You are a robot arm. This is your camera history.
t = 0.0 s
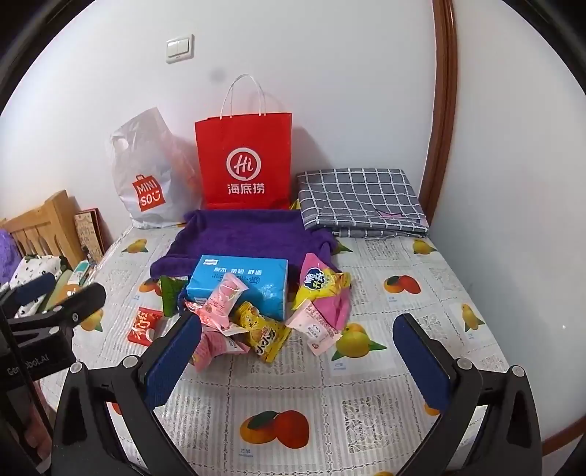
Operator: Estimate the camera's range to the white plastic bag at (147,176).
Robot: 452 mm
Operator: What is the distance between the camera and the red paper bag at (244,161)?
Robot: 497 mm
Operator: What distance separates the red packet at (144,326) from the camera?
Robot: 286 mm
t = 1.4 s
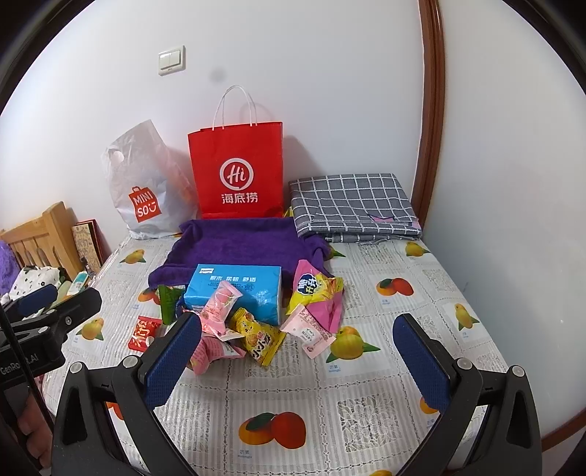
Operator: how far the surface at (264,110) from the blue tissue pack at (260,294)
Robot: 511 mm
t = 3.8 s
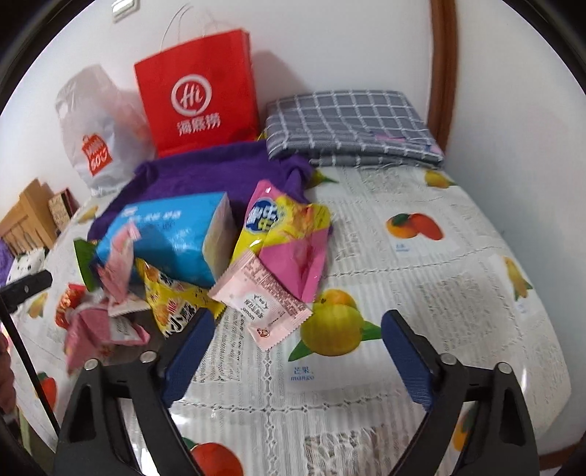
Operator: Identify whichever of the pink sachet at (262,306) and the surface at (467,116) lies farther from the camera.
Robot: The surface at (467,116)
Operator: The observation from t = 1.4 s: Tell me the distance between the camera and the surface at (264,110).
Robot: 546 mm
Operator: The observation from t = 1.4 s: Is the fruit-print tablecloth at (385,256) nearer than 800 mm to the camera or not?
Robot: Yes
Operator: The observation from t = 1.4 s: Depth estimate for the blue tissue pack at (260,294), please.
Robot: 333 mm
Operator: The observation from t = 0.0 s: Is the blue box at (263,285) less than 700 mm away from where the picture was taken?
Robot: Yes
